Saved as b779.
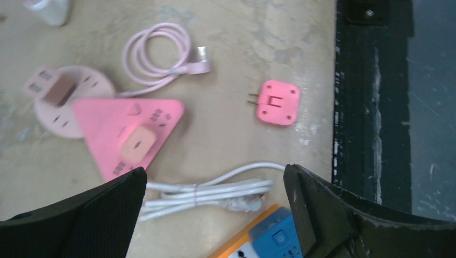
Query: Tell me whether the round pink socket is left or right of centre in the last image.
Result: left
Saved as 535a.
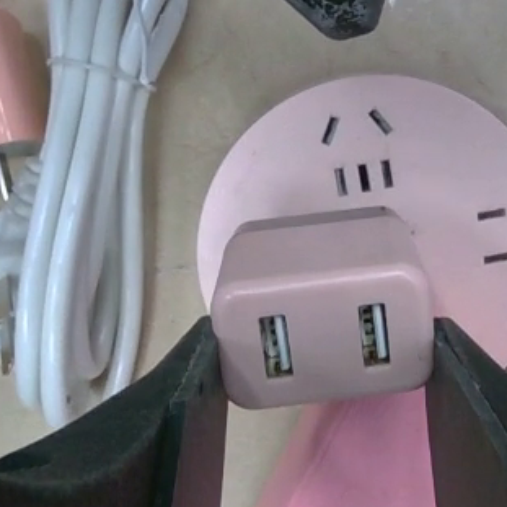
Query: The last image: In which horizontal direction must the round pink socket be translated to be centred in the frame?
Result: left
